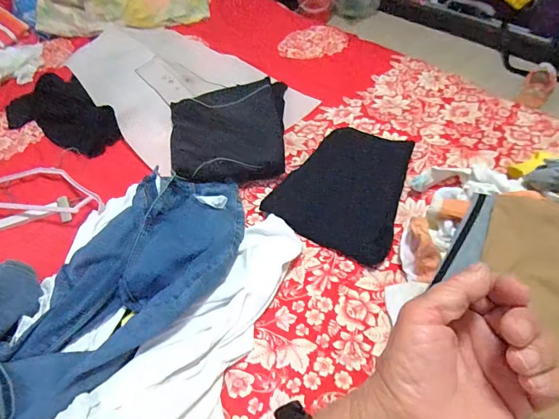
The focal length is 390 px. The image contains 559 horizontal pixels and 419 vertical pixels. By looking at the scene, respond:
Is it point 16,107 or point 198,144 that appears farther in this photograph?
point 16,107

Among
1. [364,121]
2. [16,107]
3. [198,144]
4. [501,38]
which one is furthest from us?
[501,38]

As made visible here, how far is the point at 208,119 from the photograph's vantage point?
89.5cm

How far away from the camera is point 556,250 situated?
54.8 cm

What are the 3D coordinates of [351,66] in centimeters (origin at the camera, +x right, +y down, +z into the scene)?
(21.2, -42.2, 115.8)

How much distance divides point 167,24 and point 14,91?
55.0 centimetres

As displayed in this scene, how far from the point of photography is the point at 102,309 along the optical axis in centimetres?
61.2

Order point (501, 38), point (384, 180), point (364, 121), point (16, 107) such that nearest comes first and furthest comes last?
1. point (384, 180)
2. point (364, 121)
3. point (16, 107)
4. point (501, 38)

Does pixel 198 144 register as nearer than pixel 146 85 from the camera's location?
Yes

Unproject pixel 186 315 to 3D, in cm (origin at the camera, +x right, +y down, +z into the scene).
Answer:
(-14.5, 16.5, 59.0)

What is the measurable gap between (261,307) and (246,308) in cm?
2.7

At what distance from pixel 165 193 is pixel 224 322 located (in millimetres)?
281

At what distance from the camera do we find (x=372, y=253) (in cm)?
71.5

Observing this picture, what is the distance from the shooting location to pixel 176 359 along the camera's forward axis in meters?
0.558

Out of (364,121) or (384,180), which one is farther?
(364,121)

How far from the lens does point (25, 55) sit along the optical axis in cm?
119.2

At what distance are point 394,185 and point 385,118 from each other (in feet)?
0.873

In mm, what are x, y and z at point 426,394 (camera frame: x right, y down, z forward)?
(78, 99, 212)

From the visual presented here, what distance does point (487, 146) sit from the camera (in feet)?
2.854

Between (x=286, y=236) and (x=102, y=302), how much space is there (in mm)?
341

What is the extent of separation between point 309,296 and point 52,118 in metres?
0.833

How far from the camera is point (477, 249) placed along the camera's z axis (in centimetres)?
57.1

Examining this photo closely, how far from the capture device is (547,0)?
1.705m
